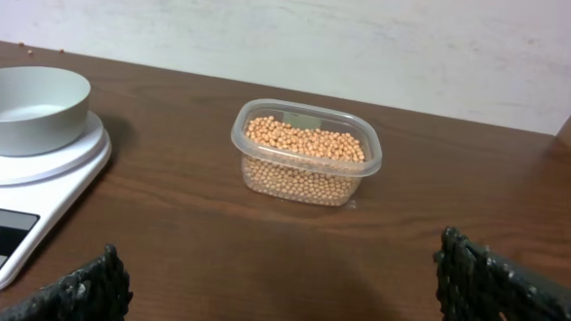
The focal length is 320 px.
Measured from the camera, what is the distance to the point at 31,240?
0.788 ft

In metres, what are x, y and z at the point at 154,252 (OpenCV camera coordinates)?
(-0.115, 0.081, 0.273)

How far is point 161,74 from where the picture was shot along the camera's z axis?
0.571 metres

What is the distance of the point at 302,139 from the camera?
37.0 centimetres

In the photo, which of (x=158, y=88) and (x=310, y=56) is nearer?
(x=158, y=88)

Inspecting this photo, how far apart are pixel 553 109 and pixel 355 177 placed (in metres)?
0.549

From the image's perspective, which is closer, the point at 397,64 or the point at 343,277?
the point at 343,277

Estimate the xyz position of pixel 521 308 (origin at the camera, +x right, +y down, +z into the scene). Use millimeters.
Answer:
(47, 29, 64)

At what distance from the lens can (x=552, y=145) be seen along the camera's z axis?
0.612m

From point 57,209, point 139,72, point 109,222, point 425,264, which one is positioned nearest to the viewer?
point 57,209

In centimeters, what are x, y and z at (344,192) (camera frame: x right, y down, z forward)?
(6.3, 3.4, 34.1)

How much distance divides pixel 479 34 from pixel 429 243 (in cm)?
40.2

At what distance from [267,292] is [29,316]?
21.8 centimetres

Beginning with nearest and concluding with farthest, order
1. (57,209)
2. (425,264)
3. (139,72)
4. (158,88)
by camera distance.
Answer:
(57,209), (425,264), (158,88), (139,72)

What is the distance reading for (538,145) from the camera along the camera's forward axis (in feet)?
1.970

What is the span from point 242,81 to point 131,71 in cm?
20.1

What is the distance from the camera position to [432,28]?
21.18 inches

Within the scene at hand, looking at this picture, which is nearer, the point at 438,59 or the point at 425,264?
the point at 425,264

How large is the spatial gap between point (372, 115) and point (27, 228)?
51.4 centimetres

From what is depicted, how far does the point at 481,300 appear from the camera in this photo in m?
0.073

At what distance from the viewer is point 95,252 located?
10.32 inches

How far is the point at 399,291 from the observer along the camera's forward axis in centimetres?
28.8

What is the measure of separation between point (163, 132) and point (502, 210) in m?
0.455
